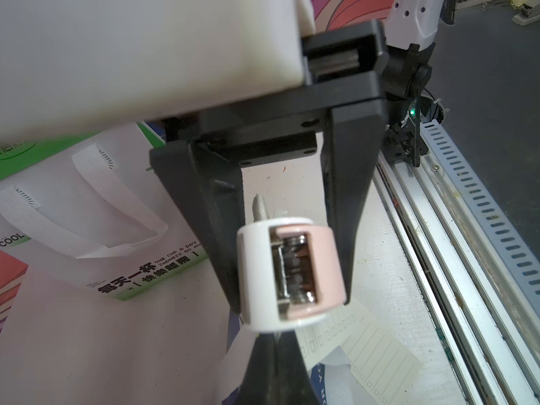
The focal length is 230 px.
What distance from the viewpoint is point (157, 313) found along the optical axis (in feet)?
1.215

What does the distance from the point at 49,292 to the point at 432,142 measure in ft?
2.500

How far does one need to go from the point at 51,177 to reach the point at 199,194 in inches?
8.96

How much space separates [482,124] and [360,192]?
0.490 meters

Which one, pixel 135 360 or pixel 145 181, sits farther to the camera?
pixel 135 360

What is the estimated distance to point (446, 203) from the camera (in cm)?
35.6

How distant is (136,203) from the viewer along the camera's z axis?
0.251 m

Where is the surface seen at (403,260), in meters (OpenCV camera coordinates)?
(0.198, 0.080, 0.333)

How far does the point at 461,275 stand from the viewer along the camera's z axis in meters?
0.309

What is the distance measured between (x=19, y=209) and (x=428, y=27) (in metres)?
0.517

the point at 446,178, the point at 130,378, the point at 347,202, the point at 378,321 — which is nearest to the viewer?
the point at 347,202

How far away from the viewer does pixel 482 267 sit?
1.008ft

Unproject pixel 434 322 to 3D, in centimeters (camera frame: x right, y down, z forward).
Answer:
(21.4, 14.6, 29.4)

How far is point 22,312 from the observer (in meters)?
0.428

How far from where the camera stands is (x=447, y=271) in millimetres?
315

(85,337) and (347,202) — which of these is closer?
(347,202)

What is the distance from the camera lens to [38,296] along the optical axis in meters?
0.436

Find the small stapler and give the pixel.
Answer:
(293,273)
